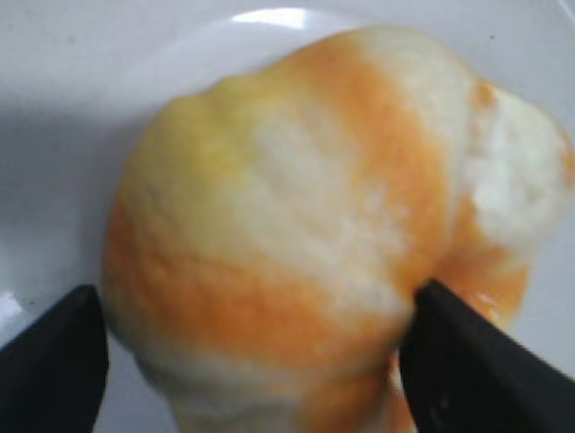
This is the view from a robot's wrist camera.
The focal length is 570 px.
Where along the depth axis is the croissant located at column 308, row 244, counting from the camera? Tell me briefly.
9.7 cm from the camera.
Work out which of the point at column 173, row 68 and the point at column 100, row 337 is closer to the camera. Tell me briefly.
The point at column 100, row 337, I think.
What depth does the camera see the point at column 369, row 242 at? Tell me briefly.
About 10.1 cm from the camera.
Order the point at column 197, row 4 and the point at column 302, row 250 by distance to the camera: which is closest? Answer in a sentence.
The closer one is the point at column 302, row 250.
